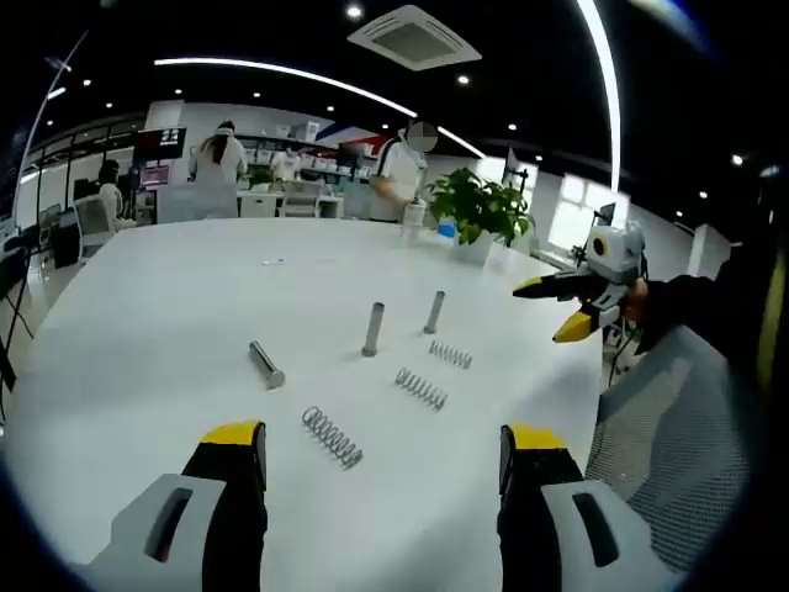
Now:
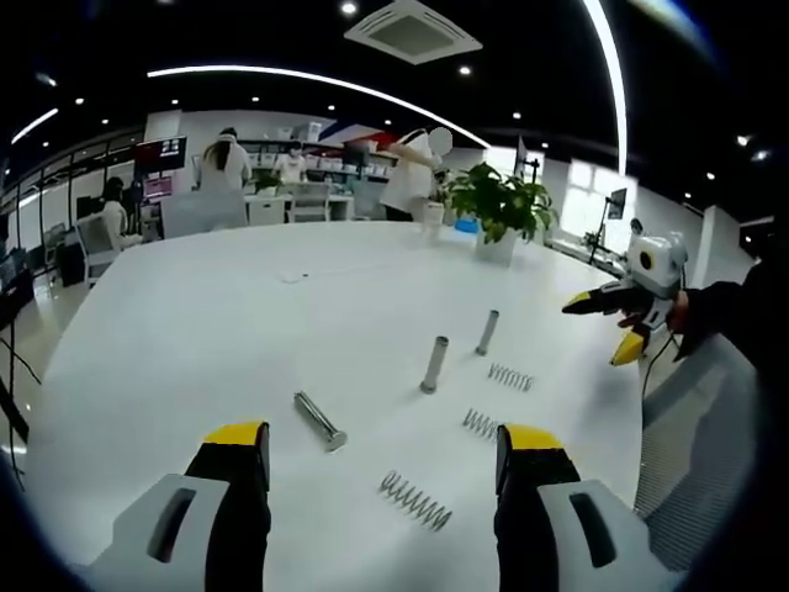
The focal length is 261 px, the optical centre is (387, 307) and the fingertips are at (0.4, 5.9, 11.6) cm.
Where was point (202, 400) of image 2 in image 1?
[175, 349]
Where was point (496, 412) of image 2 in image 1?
[431, 378]
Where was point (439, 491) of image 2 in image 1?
[359, 434]
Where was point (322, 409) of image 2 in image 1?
[271, 357]
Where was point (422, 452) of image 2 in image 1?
[351, 399]
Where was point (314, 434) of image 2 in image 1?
[259, 373]
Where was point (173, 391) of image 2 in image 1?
[152, 343]
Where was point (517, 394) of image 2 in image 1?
[456, 368]
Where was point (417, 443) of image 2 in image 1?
[348, 392]
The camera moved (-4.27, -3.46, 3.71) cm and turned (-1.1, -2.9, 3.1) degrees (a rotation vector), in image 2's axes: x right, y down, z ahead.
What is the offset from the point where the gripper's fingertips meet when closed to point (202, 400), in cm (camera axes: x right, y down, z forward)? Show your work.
In image 1: (175, 349)
Lens distortion: too large to triangulate
Depth by eye ~ 17.9 cm
Right of the camera ~ -16.5 cm
Down from the camera ~ 8.3 cm
From the fingertips = (right, down, depth) - fingertips = (-16.5, 8.3, 17.9) - (0.4, 5.9, 11.6) = (-16.9, 2.4, 6.3) cm
Between the fingers? no
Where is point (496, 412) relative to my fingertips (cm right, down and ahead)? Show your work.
In image 1: (431, 378)
Lens distortion: too large to triangulate
Depth by eye ~ 22.1 cm
Right of the camera ~ 10.5 cm
Down from the camera ~ 10.2 cm
From the fingertips = (right, down, depth) - fingertips = (10.5, 10.2, 22.1) - (0.4, 5.9, 11.6) = (10.1, 4.3, 10.5) cm
Between the fingers? no
